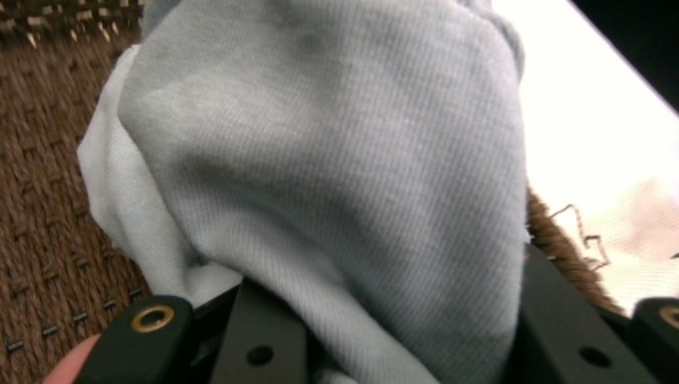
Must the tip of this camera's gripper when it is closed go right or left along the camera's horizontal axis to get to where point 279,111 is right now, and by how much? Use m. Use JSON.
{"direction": "left", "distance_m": 0.020}

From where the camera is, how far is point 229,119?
0.06 metres

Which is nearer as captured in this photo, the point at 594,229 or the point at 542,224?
the point at 542,224

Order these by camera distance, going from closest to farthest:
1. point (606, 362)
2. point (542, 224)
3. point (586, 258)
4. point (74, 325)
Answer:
point (606, 362), point (542, 224), point (74, 325), point (586, 258)

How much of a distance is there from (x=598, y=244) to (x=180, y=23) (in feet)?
1.10

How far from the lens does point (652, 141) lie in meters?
0.39

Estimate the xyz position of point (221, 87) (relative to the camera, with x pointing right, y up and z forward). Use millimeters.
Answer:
(-23, 20, 67)

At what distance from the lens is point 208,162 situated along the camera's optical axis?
65mm

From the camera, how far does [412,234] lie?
5.9 cm

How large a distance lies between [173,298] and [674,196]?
464 millimetres

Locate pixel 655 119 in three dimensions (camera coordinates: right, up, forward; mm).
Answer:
(375, 87, 409)

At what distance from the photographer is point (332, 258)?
0.07m

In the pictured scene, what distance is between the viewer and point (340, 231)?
6.2cm

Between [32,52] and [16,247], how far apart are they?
13.2 centimetres

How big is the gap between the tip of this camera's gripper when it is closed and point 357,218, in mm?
55

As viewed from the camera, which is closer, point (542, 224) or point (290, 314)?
point (290, 314)

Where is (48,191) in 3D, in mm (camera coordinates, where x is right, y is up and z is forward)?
(-155, 1, 183)

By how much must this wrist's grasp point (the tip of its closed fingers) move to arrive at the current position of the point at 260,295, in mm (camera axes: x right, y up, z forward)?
(-25, -13, -46)

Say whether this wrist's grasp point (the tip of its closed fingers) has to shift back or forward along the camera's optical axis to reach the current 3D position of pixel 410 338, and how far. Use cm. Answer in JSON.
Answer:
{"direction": "back", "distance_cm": 4.9}

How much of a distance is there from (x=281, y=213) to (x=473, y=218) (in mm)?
34

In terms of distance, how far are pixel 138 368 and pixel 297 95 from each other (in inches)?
1.97

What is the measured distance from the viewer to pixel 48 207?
180mm

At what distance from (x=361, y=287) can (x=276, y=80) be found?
0.136ft

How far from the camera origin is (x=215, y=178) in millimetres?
66

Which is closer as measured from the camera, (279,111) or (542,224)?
(279,111)

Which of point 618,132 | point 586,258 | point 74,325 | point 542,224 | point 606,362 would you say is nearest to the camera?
point 606,362

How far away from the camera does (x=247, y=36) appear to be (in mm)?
67
